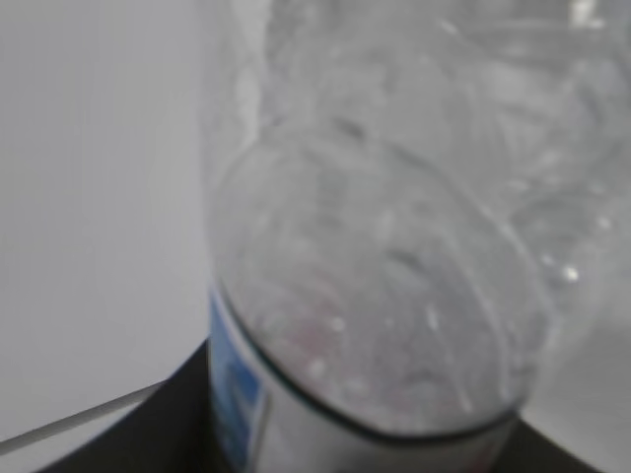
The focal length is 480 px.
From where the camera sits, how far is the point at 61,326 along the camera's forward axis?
0.28m

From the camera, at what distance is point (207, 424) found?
0.08m

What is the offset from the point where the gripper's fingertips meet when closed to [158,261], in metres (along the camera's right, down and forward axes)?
(-0.105, -0.005, 0.198)

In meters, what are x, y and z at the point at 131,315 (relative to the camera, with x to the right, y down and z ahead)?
(-0.116, 0.061, 0.309)

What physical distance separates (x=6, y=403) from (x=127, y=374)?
0.07 metres

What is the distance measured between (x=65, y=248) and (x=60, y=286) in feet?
0.07

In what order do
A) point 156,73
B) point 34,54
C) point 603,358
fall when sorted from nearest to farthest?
1. point 603,358
2. point 34,54
3. point 156,73

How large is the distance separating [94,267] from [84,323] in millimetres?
34

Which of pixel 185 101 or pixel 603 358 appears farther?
pixel 185 101

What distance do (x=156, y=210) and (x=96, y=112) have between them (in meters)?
0.07

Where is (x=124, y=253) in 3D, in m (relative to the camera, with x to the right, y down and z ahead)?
(-0.119, 0.021, 0.305)

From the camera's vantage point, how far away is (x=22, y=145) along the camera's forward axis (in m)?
0.27

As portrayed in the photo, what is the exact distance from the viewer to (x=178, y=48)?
32.3 cm

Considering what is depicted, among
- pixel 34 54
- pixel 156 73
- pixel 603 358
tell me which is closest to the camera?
pixel 603 358

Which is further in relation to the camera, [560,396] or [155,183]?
[155,183]

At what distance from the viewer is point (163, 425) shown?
0.08m

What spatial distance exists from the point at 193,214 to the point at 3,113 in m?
0.12

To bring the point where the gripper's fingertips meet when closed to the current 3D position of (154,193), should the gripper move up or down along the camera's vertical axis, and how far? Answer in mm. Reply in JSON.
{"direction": "up", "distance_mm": 49}

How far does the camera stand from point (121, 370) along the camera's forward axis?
306mm

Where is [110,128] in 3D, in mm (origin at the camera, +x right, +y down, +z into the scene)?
(-125, -56, 299)

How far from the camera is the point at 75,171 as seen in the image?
11.32 inches

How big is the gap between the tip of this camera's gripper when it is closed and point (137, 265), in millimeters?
222

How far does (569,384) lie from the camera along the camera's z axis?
0.640ft

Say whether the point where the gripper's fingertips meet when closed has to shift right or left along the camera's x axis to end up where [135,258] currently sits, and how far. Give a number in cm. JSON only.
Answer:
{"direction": "left", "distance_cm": 11.7}

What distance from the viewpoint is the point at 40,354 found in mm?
279

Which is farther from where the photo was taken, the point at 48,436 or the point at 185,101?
the point at 185,101

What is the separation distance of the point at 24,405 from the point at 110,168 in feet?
0.47
